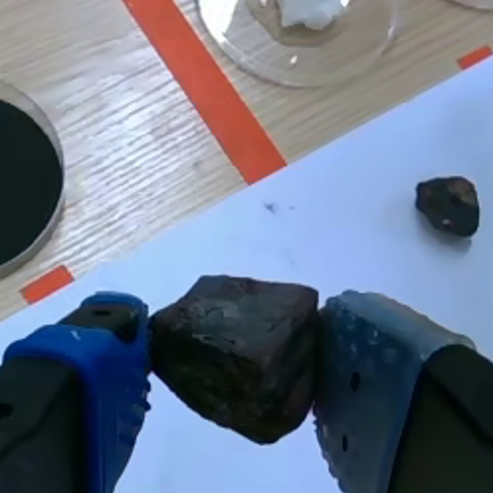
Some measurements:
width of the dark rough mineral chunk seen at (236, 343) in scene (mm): 30
